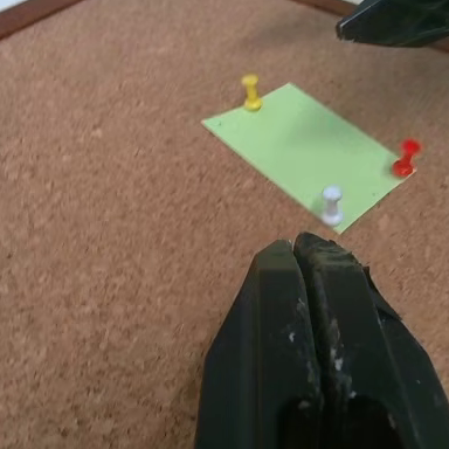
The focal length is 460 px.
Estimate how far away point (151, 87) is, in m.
0.197
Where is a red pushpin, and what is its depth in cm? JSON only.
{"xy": [402, 167], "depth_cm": 17.0}
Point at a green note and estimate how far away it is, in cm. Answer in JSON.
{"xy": [301, 144], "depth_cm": 18.1}
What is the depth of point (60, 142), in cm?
16.8
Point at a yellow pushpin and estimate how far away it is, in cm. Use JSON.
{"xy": [254, 103], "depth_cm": 19.1}
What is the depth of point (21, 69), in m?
0.196
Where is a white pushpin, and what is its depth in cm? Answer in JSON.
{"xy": [332, 216], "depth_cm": 15.5}
